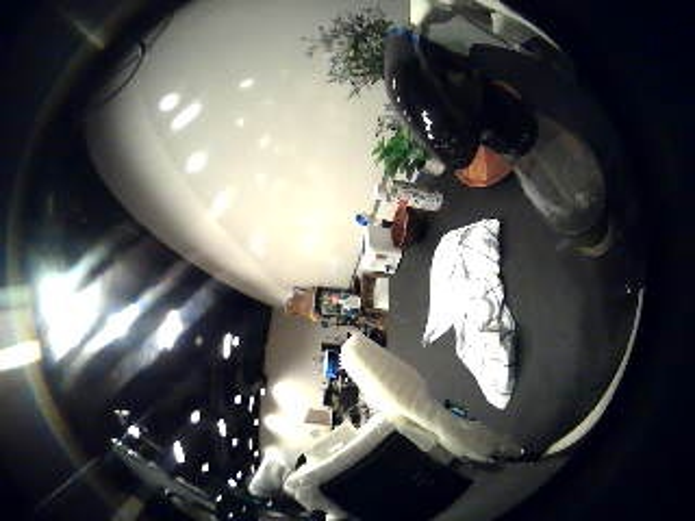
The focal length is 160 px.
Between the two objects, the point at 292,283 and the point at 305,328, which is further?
the point at 305,328

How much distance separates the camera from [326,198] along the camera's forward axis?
945 mm

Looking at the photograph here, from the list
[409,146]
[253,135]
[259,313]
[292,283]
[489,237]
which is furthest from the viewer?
[259,313]

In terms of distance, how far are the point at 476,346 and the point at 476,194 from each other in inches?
13.17

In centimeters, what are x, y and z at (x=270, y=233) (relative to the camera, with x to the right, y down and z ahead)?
(-63.2, -20.0, 130.3)

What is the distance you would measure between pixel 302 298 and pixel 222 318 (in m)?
2.777

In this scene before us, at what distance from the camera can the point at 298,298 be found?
2.628m

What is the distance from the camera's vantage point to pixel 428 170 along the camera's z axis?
443mm

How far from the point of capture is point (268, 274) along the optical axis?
2170 mm

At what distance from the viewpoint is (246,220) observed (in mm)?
1173

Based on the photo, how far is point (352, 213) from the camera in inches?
41.15

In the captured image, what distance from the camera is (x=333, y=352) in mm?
4962

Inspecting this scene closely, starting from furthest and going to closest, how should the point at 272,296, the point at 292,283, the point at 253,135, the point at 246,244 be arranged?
the point at 272,296 > the point at 292,283 > the point at 246,244 > the point at 253,135

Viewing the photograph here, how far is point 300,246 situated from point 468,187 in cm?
131.3

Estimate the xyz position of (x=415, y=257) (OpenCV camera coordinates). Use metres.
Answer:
(0.294, 0.000, 0.663)

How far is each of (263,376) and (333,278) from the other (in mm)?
5689

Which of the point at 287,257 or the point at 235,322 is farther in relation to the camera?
the point at 235,322

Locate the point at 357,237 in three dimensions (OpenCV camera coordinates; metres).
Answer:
(0.088, -0.151, 1.273)

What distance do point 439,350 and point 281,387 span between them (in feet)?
22.046

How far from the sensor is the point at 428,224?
56.4 centimetres

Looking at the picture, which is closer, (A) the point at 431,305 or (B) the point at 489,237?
(B) the point at 489,237

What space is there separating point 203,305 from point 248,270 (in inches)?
73.58

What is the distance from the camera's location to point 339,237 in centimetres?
129.0
